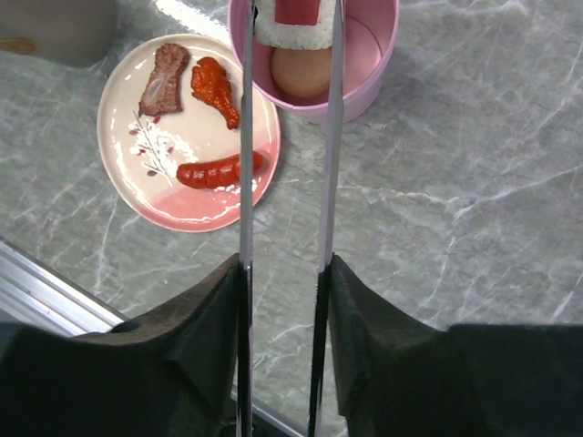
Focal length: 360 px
Between the round cream-and-pink plate at column 137, row 173 and the glossy red drumstick at column 215, row 86, the nearer to the camera turns out to be the glossy red drumstick.
Seen from the camera, the red sausage at column 214, row 173 lies at a depth of 37 centimeters.
Comparing how far the spot at pixel column 462, row 365 and the pink lunch box tub at column 369, row 55 are from the camera, the farther is the pink lunch box tub at column 369, row 55.
The segment joining the red sausage at column 214, row 173 and the round cream-and-pink plate at column 137, row 173 has a length of 11 centimeters.
Of the spot at pixel column 364, row 346 and the spot at pixel column 364, row 117, the one in front from the camera's view is the spot at pixel column 364, row 346.
The distance between the lens and the spot at pixel column 464, row 377 is 3 centimeters.
